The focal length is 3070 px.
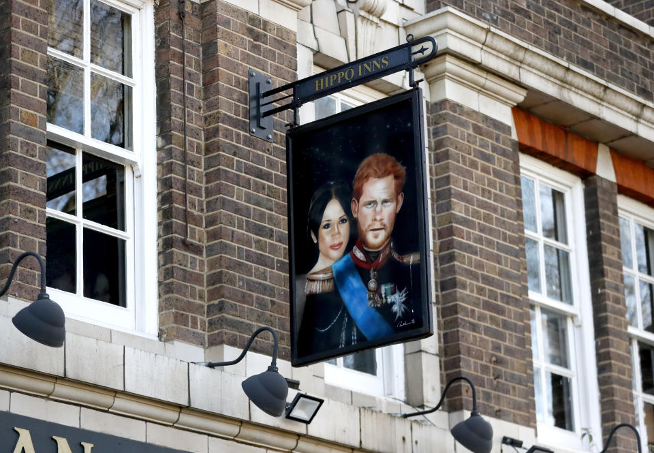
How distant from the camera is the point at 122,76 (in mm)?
19919

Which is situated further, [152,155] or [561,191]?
[561,191]

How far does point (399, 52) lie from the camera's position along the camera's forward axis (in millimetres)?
19446

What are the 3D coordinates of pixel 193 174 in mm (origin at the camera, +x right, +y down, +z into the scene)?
(-879, -344, 20148)

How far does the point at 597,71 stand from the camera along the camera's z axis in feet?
90.8

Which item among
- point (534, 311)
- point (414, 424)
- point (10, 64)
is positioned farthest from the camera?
point (534, 311)

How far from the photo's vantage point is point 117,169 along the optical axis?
19660mm

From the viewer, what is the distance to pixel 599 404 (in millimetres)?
25892

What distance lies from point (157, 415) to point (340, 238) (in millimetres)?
1988

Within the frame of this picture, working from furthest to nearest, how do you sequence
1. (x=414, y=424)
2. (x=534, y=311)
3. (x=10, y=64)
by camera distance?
(x=534, y=311)
(x=414, y=424)
(x=10, y=64)

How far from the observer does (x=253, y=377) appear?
59.5 feet

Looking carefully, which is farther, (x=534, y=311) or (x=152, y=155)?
(x=534, y=311)

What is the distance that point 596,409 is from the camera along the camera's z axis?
25816mm

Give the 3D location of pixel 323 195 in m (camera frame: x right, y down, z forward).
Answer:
(-0.02, -0.20, 19.63)

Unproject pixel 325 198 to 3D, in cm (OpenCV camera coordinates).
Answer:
(-1, -18, 1958)

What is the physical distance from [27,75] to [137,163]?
1.73m

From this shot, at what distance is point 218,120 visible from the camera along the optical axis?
67.0 feet

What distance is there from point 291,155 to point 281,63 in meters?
1.81

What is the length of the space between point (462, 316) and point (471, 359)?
0.33 metres

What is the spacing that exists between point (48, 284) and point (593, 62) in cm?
1044

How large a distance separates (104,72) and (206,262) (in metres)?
1.41

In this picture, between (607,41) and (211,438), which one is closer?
(211,438)

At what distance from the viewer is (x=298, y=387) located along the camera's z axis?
65.7ft
